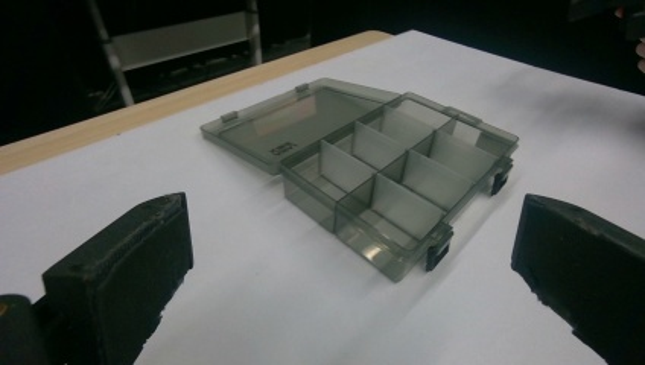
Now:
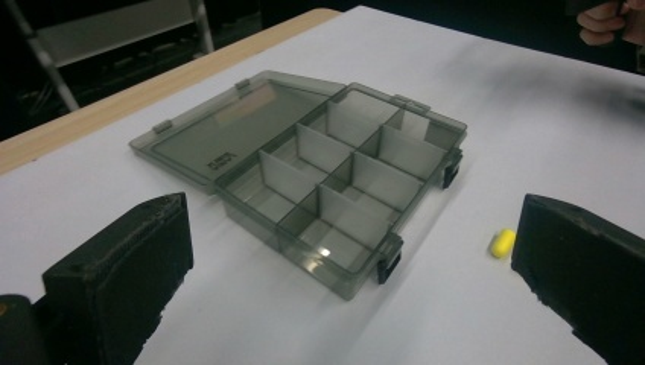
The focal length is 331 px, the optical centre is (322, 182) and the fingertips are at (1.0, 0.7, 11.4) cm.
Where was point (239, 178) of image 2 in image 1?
[301, 163]
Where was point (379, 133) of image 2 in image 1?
[432, 136]
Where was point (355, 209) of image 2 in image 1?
[409, 198]
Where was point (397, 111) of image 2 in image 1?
[450, 121]
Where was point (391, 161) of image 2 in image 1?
[443, 162]
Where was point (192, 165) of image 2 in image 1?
[256, 149]
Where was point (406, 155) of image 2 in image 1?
[457, 159]
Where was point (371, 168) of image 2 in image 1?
[424, 166]
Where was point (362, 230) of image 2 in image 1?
[413, 221]
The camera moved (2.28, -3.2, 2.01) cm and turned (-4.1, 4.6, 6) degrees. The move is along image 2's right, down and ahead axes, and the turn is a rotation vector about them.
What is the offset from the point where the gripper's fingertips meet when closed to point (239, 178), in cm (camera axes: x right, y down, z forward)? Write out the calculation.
In image 1: (301, 163)
Lens distortion: small
Without the rotation = (301, 163) rotated by (4.1, -4.6, -6) degrees = (271, 143)
Disparity in y = 143 − 178 = -35 px
Pixels from centre = 143 − 182 = -39 px
Depth = (focal length × move down − pixels from centre × move ahead) / disparity = (331 × (-3.2) − (-39) × 2.01) / (-35) = (-1059.2 − (-78.39)) / (-35) = -980.81 / (-35) = 28.0 cm
Right of the camera = (x − centre x) × depth / focal length = (239 − 322) × 28.0 / 331 = -7.0 cm
Down from the camera = (y − centre y) × depth / focal length = (178 − 182) × 28.0 / 331 = -0.3 cm
Offset = (right, down, depth) − fingertips = (-7.0, -0.3, 28.0) − (1.0, 0.7, 11.4) = (-8.0, -1.0, 16.6) cm
If I closed now, would that point be between the fingertips? no
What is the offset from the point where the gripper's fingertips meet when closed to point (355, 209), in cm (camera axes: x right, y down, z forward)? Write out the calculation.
In image 1: (409, 198)
Lens distortion: small
Without the rotation = (409, 198) rotated by (4.1, -4.6, -6) degrees = (381, 167)
Disparity in y = 167 − 209 = -42 px
Pixels from centre = 167 − 182 = -15 px
Depth = (focal length × move down − pixels from centre × move ahead) / disparity = (331 × (-3.2) − (-15) × 2.01) / (-42) = (-1059.2 − (-30.15)) / (-42) = -1029.05 / (-42) = 24.5 cm
Right of the camera = (x − centre x) × depth / focal length = (355 − 322) × 24.5 / 331 = 2.4 cm
Down from the camera = (y − centre y) × depth / focal length = (209 − 182) × 24.5 / 331 = 2.0 cm
Offset = (right, down, depth) − fingertips = (2.4, 2.0, 24.5) − (1.0, 0.7, 11.4) = (1.4, 1.3, 13.1) cm
If I closed now, would that point be between the fingertips? no
